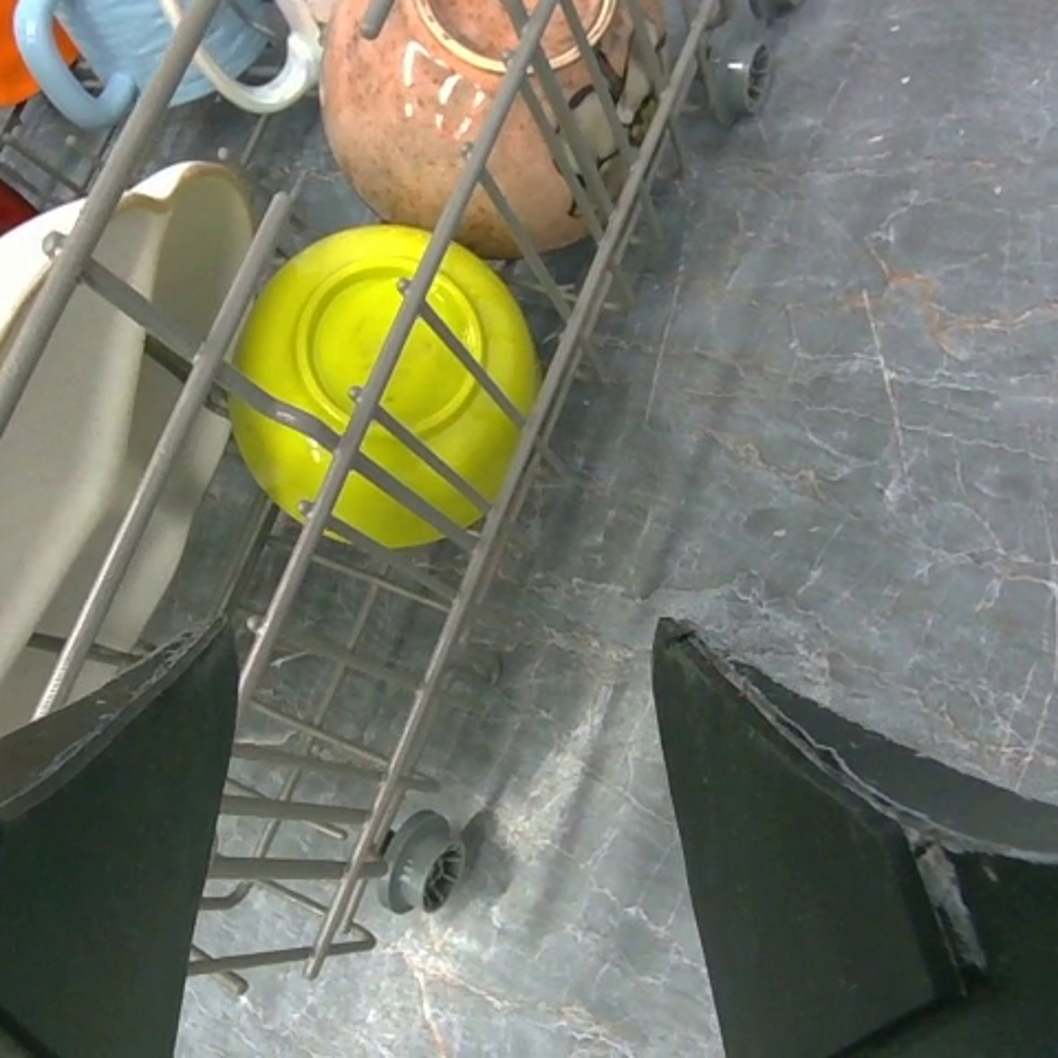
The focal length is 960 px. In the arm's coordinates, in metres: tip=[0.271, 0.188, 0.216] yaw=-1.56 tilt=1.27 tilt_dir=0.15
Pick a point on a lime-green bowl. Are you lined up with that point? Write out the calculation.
Lime-green bowl: at (325, 309)
Spot straight below the gripper: (694, 771)
Offset right in the picture ≈ -0.079 m
Offset up in the picture ≈ 0.131 m
Picture right, in the arm's axes = (cos(yaw), sin(yaw)) = (cos(-1.56), sin(-1.56)) = (0.011, -1.000)
Picture up, in the arm's axes = (-sin(yaw), cos(yaw)) = (1.000, 0.011)
Move = offset right × picture right + offset up × picture up = -0.079 × (0.011, -1.000) + 0.131 × (1.000, 0.011) = (0.130, 0.080) m
New position = tip + move = (0.271, 0.188) + (0.130, 0.080) = (0.401, 0.268) m
Length of the move = √(0.130² + 0.080²) = 0.153 m
Lined up (within 0.02 m)? 0.153 ≥ 0.02, so no
